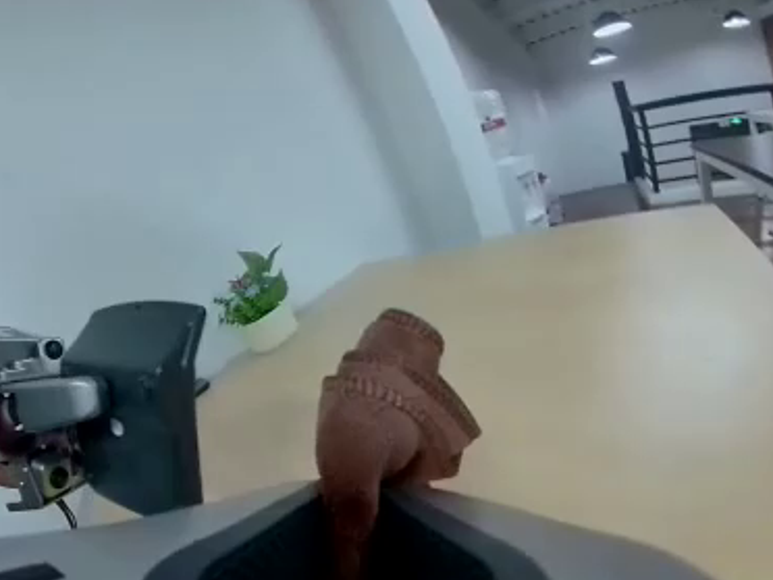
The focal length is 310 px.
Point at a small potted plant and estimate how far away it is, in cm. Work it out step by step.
Position in the image: (256, 306)
Edges: (220, 309), (285, 295)
Size in the image = sqrt((285 - 220)^2 + (309 - 295)^2) = 66 px
Actual size ≈ 14.9 cm
Distance = focal length * actual size / size in the image = 310 * 14.9 / 66 = 70.0 cm
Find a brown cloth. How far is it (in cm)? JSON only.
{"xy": [393, 423], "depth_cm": 9.8}
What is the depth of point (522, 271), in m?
0.527
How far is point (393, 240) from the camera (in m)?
1.268
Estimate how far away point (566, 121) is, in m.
3.682
